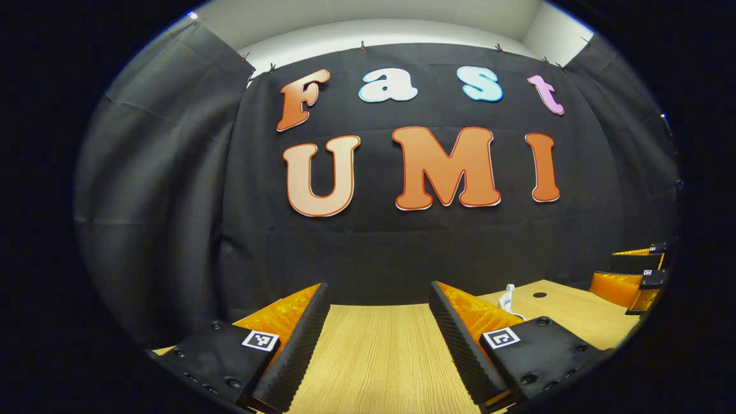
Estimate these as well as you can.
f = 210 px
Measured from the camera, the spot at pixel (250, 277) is 72 cm away.
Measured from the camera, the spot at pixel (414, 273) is 65 cm away.
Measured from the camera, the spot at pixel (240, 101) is 82 cm away.
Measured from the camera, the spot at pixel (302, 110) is 77 cm away.
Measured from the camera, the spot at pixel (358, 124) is 72 cm away.
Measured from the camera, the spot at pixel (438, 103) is 69 cm away.
